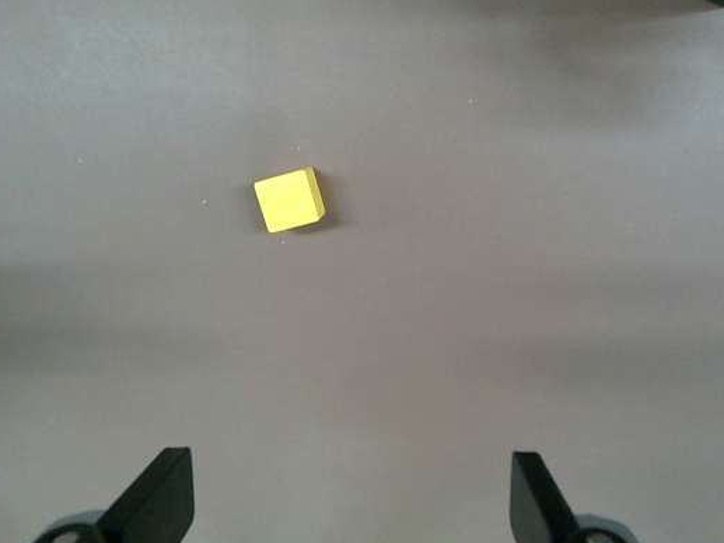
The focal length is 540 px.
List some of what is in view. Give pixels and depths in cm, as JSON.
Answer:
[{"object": "yellow block", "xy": [289, 200], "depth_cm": 50.7}]

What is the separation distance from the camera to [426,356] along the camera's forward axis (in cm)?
58.1

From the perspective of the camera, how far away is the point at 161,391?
61.5 cm

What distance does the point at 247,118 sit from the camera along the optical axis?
21.14 inches

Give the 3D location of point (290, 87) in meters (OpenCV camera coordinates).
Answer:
(-0.068, -0.178, 0.526)

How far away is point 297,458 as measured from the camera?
62.3cm

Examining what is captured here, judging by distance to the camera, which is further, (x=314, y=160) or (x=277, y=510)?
(x=277, y=510)

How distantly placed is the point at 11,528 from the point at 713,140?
89.6 centimetres

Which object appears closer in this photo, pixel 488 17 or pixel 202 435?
pixel 488 17

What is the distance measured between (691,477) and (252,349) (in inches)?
20.20

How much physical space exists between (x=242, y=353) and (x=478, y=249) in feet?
0.90

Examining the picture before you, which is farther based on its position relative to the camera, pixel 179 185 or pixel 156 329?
pixel 156 329

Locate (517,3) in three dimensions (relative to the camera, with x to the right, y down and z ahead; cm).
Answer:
(14.4, -24.9, 49.1)

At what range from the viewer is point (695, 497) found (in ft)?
1.95

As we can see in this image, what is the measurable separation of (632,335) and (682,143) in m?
0.20

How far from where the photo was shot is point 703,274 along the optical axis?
0.54 metres

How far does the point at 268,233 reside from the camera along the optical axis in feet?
1.85

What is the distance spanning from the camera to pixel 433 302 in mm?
566
